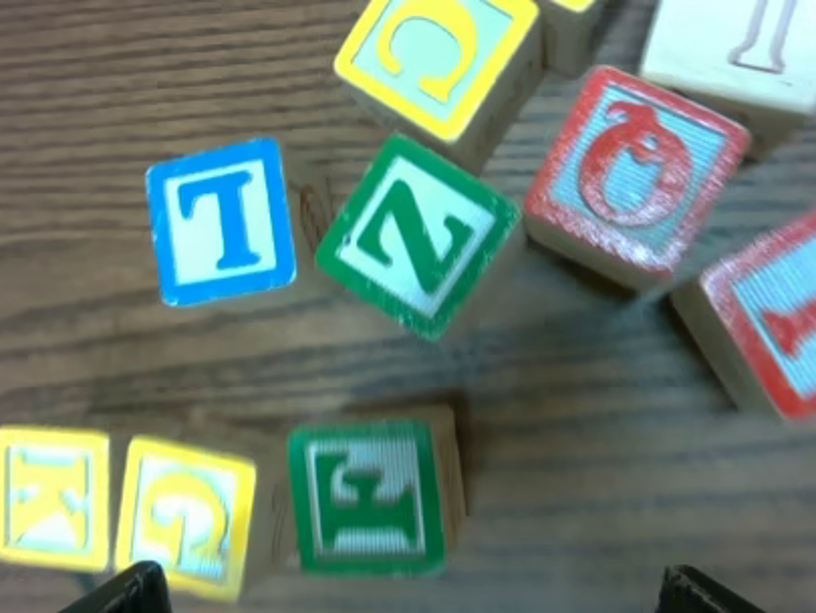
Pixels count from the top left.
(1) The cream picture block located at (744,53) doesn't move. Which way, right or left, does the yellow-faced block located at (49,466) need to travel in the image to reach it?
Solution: Right
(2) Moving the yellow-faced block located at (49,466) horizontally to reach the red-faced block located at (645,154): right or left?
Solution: Right
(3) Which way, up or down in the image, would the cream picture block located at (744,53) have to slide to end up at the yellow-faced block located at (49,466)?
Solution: Down
